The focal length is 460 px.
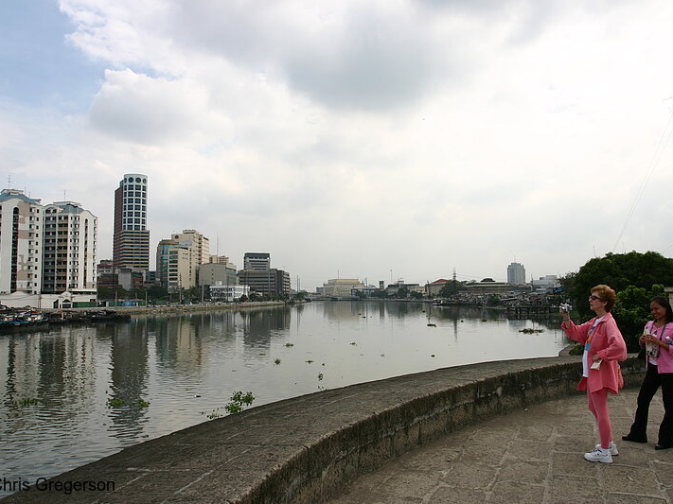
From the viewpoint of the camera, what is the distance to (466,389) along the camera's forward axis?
498 cm

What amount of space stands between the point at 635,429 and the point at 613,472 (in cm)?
91

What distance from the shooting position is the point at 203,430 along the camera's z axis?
13.8 feet

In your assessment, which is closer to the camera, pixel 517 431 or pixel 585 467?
pixel 585 467

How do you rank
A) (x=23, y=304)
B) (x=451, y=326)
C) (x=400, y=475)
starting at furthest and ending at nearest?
(x=23, y=304)
(x=451, y=326)
(x=400, y=475)

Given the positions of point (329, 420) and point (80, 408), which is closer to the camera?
point (329, 420)

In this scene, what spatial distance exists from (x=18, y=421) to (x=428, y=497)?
18503mm

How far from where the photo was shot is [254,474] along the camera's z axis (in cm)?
254

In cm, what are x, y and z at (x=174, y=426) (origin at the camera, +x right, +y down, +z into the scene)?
(-545, 591, 1566)

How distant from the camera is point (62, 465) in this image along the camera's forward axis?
12435 mm

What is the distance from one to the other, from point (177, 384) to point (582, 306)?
31928 mm

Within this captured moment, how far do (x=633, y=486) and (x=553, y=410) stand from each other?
2284 mm

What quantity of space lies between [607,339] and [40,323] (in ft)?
225

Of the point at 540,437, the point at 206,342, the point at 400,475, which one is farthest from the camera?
the point at 206,342

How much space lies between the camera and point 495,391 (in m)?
5.40

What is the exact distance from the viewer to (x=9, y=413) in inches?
695

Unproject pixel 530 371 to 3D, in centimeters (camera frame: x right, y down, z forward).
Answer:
(250, 154, 592)

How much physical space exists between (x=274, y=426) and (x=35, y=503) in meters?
1.64

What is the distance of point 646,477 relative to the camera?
3.51 metres

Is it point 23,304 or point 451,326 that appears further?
point 23,304

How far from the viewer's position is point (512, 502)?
123 inches

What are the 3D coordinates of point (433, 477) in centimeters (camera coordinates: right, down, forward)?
(75, 177, 360)

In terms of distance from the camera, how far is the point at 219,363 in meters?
29.5
